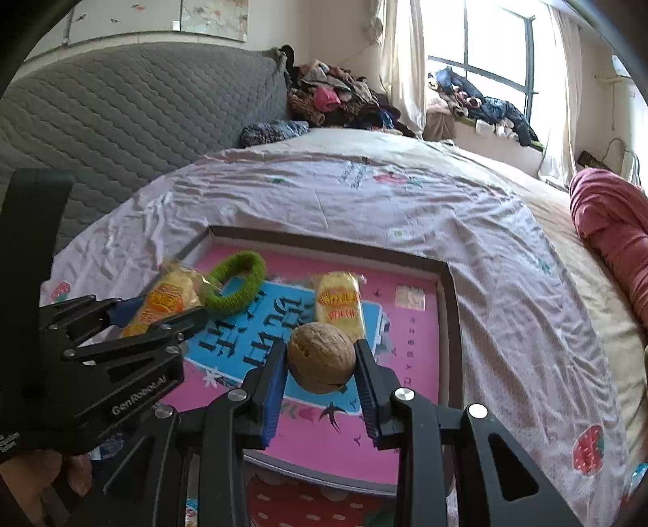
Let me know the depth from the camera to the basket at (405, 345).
I'd need a view that shows the basket, and this one doesn't.
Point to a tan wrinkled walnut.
(321, 357)
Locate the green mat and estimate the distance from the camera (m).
I don't see the green mat anywhere in the frame.
